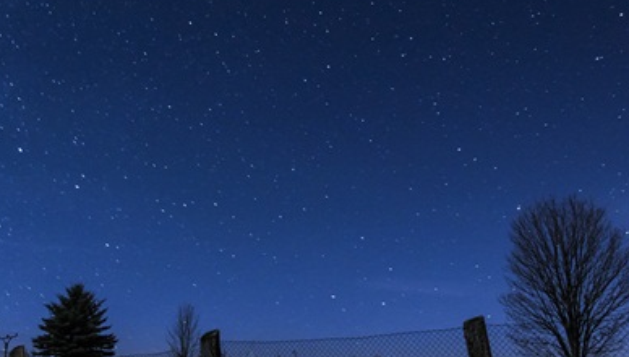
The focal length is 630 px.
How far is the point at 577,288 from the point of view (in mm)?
22569

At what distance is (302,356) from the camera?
13.4 metres

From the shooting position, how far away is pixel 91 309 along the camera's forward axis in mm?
23796

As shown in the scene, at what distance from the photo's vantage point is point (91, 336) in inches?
903
